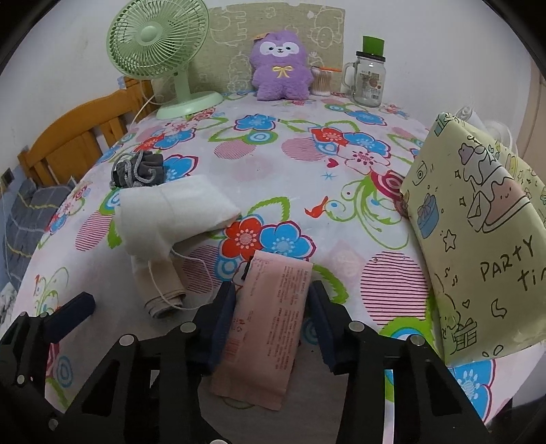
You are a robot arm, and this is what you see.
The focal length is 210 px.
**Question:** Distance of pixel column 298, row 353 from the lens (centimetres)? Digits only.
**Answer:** 10.3

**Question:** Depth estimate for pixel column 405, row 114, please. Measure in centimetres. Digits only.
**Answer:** 40.3

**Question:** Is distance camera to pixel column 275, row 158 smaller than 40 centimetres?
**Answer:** Yes.

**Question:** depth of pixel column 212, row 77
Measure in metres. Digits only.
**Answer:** 0.458

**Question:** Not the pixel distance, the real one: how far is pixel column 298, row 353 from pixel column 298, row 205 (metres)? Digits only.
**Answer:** 0.118

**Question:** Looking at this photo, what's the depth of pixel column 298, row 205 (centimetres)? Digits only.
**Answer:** 17.7

